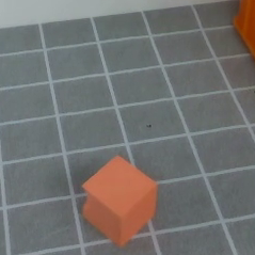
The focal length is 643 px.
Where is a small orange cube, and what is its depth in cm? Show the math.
Position in the image: (121, 199)
Opposite edges: (93, 176), (146, 224)
Apparent size = sqrt((146 - 93)**2 + (224 - 176)**2) = 72 px
True size ~ 5.2 cm
Depth = focal length * true size / apparent size = 643 * 5.2 / 72 = 46.4 cm
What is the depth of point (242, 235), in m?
0.447
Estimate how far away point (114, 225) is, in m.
0.430
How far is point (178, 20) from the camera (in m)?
0.625
